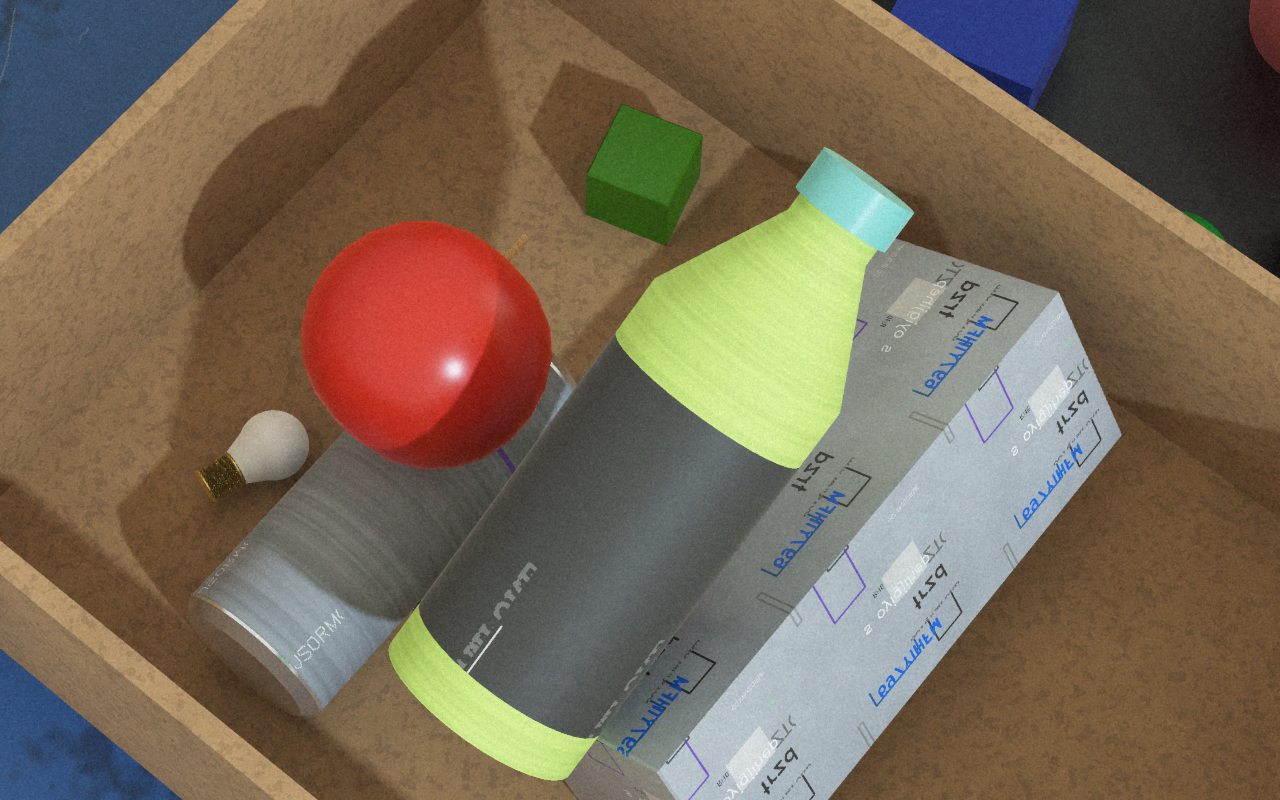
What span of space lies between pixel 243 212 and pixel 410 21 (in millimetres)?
86

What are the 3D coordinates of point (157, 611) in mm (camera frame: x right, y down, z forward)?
(-153, 67, 903)

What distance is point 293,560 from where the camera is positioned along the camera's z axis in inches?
33.64

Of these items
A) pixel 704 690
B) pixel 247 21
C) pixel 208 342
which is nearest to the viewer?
pixel 704 690

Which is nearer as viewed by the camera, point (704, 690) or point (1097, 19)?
point (704, 690)

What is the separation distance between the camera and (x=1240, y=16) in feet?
3.280

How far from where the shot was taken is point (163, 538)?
2.996 ft

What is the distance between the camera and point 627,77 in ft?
3.233

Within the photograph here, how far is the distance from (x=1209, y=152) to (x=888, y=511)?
0.754 ft

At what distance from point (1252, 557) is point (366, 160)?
32.4 centimetres

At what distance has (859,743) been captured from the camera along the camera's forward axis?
2.772ft

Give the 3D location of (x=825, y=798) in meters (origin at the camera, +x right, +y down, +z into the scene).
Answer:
(0.055, 0.118, 0.841)

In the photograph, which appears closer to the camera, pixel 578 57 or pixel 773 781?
pixel 773 781

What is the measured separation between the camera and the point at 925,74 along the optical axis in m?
0.859

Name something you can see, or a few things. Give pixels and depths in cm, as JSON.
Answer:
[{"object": "bulb", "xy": [258, 454], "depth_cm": 90.4}, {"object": "can", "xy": [347, 561], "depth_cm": 85.6}]

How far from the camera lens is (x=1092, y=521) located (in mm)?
921

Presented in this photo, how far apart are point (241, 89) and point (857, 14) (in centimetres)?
19.1

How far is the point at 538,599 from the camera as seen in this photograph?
760 millimetres
